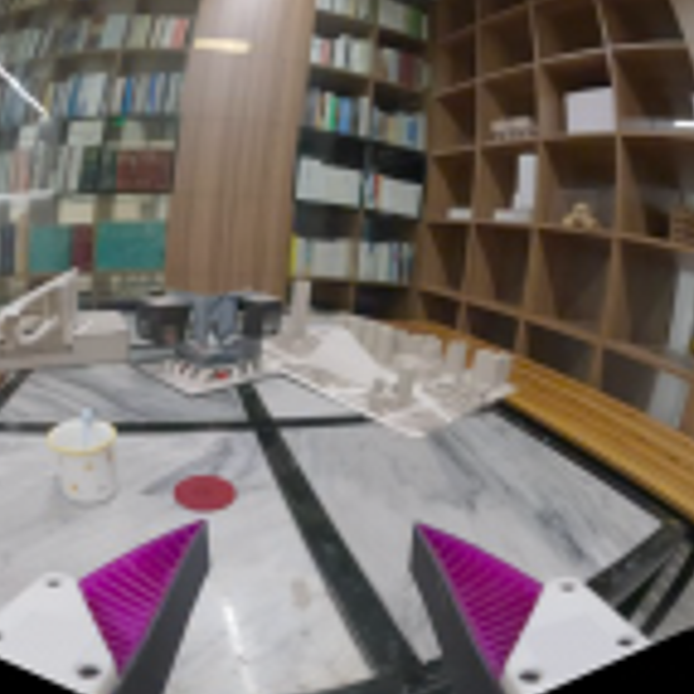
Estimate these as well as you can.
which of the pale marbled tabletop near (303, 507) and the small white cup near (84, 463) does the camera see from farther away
The pale marbled tabletop
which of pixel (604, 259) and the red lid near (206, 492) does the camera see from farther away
Pixel (604, 259)
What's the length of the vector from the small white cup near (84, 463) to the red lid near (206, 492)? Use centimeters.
Around 18.0 centimeters
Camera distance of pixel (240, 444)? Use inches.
Around 28.0 inches
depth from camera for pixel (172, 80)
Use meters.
Around 2.045 meters
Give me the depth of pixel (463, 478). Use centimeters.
Around 68.3 centimeters
